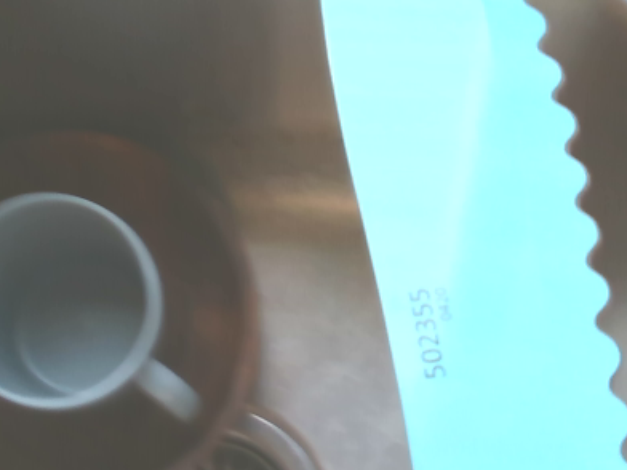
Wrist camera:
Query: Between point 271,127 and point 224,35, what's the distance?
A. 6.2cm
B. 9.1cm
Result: B
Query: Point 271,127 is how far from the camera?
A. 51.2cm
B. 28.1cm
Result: A
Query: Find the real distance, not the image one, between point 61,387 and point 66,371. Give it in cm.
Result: 0.8cm
